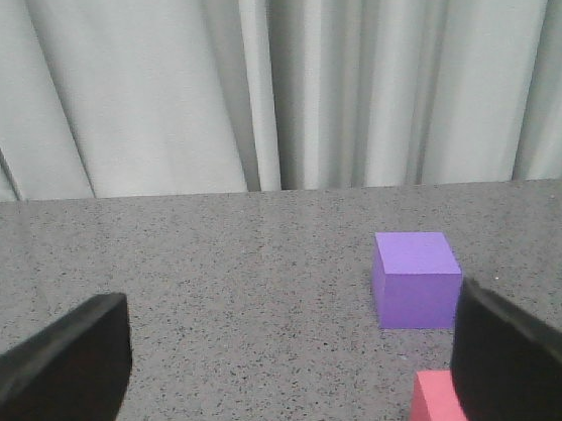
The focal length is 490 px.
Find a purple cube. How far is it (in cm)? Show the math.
Pixel: (417, 273)
Endpoints: (417, 232), (417, 327)
Size in the image = 327 - 232 = 95 px
Real size ≈ 8.2 cm
Distance from the camera = focal length * real size / size in the image = 490 * 8.2 / 95 = 42.3 cm
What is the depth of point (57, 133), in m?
0.59
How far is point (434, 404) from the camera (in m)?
0.29
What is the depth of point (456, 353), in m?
0.10
